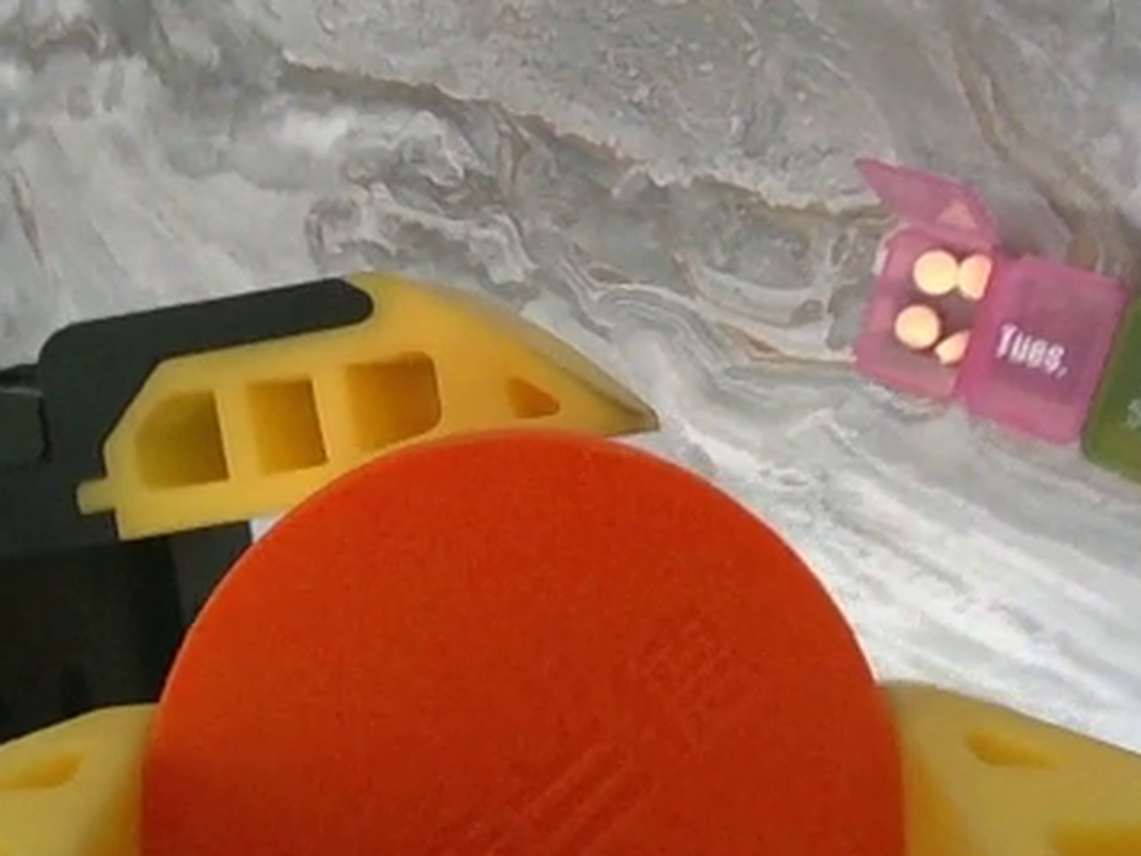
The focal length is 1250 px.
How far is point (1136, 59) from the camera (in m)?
0.297
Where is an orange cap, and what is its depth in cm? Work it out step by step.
Position in the image: (525, 755)
Edge pixels: (151, 745), (893, 745)
Apparent span = 893 - 151 = 742 px
Real span ≈ 4.8 cm
Depth = focal length × real span / apparent span = 1250 × 4.8 / 742 = 8.1 cm
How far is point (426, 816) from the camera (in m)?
0.078
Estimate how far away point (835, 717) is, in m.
0.079
